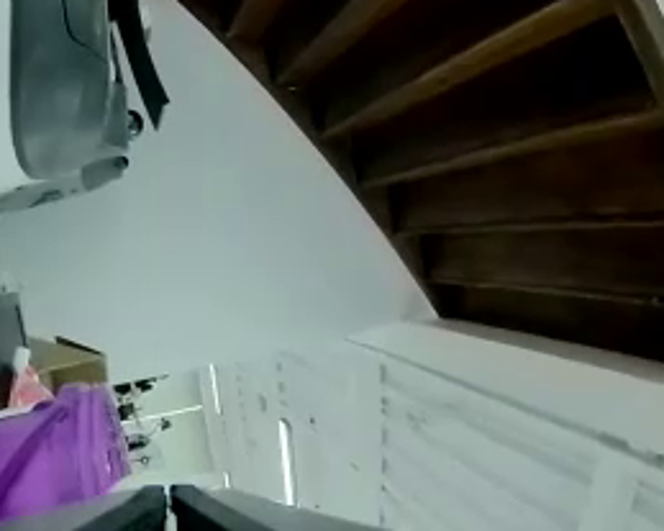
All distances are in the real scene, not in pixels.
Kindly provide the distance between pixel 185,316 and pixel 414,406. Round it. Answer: 164 centimetres.
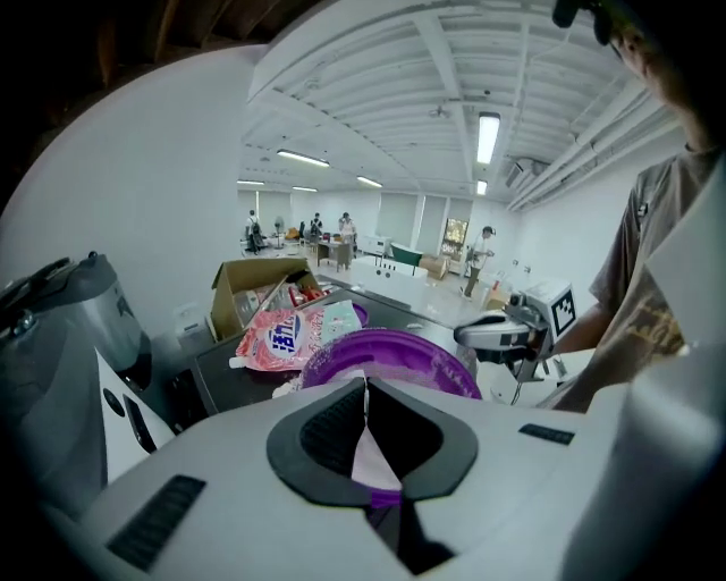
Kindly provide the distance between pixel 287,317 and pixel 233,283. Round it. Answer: 52 centimetres.
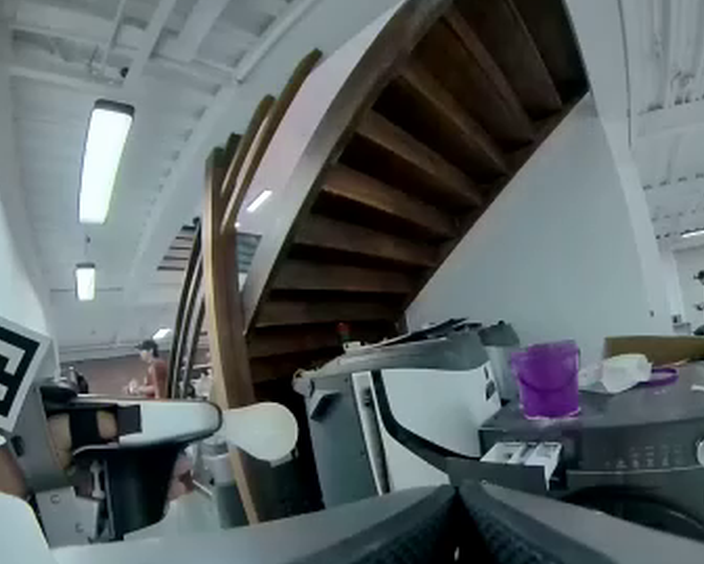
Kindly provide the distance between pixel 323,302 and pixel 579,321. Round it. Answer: 165 centimetres.
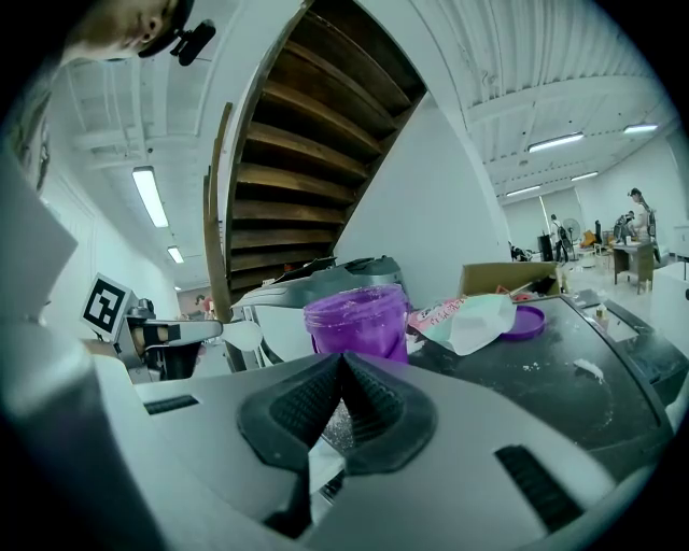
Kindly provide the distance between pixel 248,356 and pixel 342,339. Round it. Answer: 79 centimetres.
